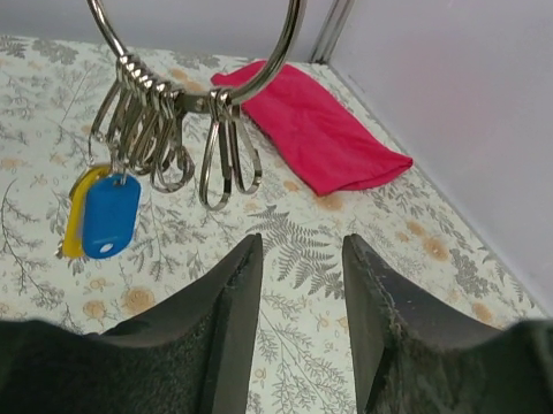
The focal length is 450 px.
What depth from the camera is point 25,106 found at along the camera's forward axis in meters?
0.557

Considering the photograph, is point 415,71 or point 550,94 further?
point 415,71

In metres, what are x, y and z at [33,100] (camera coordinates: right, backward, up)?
(-0.300, -0.569, 0.132)

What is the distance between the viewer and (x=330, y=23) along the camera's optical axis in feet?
3.095

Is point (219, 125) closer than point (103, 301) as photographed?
Yes

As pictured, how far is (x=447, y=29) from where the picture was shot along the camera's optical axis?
73.1 centimetres

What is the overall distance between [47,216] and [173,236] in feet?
0.404

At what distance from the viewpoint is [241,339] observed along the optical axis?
10.0 centimetres

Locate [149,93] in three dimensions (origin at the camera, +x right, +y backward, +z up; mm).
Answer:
(-41, -147, 37)

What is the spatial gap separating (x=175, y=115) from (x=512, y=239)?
26.64 inches

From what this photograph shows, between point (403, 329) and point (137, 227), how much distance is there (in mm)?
447

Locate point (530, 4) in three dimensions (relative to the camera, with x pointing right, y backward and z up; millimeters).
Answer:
(366, -611, 293)

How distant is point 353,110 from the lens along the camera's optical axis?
853 millimetres

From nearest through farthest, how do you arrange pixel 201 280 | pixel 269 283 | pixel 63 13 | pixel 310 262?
pixel 201 280, pixel 269 283, pixel 310 262, pixel 63 13

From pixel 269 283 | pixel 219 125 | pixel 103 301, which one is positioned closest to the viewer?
pixel 219 125

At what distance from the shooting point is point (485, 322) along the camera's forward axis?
56.8cm

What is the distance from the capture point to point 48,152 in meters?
0.518

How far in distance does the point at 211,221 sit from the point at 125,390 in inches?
19.16

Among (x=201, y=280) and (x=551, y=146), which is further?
(x=551, y=146)

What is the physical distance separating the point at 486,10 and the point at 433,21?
10.1cm

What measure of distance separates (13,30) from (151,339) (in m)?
0.803

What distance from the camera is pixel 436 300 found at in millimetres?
90

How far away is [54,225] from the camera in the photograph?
45.5 cm
